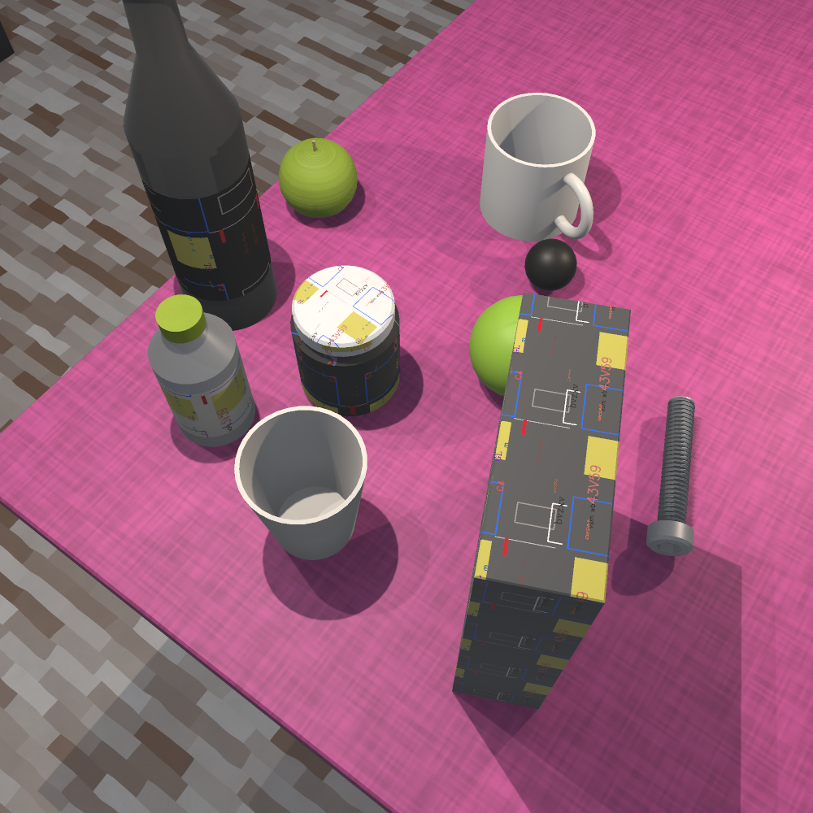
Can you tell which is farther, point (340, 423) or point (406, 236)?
point (406, 236)

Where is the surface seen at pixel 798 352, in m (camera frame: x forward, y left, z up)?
(0.690, -0.316, 0.044)

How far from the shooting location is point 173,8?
489 mm

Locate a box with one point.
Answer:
[546,502]

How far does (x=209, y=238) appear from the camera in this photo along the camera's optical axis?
1.991 feet

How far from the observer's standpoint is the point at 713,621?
0.578 m

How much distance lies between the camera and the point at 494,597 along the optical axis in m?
0.385

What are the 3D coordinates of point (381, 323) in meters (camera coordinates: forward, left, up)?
(0.588, 0.017, 0.057)

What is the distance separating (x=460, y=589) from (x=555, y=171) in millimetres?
336

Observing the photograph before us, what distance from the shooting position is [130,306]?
1693mm

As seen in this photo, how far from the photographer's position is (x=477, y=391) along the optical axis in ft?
2.204

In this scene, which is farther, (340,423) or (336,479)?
(336,479)

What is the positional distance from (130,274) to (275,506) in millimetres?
1268

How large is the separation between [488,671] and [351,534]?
15.3 centimetres

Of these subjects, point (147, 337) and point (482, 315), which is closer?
point (482, 315)

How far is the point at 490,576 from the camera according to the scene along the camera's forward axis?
0.369 m

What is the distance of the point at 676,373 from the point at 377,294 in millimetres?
253

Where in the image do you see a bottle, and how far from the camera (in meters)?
(201,372), 0.569 meters

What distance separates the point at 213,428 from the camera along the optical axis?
0.623 meters
